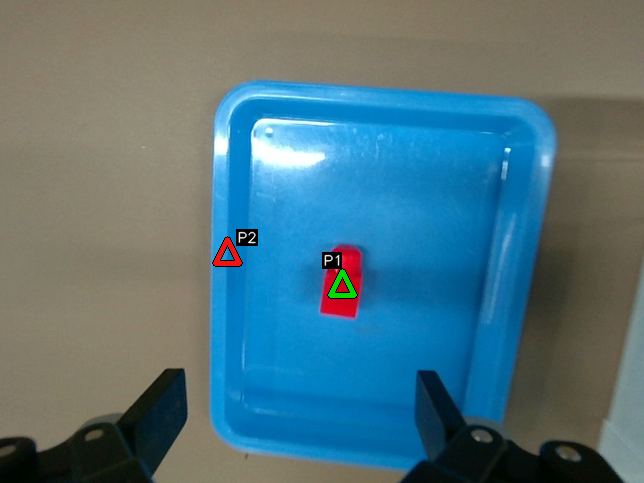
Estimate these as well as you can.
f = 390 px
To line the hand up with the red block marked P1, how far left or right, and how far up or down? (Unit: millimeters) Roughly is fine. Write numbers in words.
right: twenty-four millimetres, then up: seventeen millimetres
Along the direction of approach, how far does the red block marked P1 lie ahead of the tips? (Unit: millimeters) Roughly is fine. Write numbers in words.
one hundred sixty-one millimetres
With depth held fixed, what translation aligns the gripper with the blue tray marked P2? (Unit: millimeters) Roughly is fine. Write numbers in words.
left: seventy-three millimetres, then up: forty-two millimetres
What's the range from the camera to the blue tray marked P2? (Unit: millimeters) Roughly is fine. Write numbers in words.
three hundred twenty-nine millimetres
